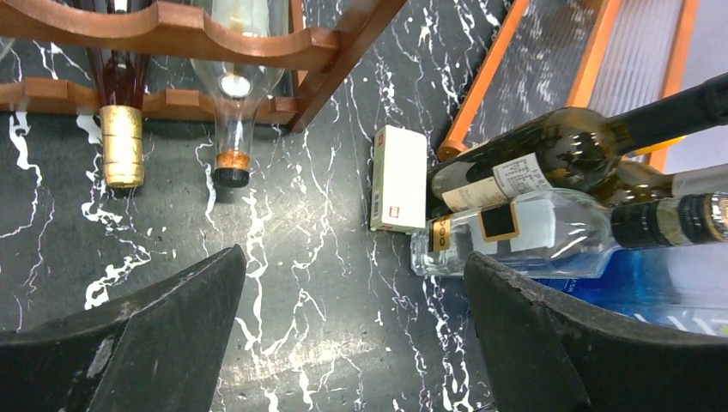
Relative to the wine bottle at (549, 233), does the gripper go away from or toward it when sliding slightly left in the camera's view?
Away from
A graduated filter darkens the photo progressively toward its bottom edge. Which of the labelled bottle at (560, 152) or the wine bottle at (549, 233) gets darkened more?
The wine bottle
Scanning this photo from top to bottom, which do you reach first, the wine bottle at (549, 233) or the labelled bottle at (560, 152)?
The labelled bottle
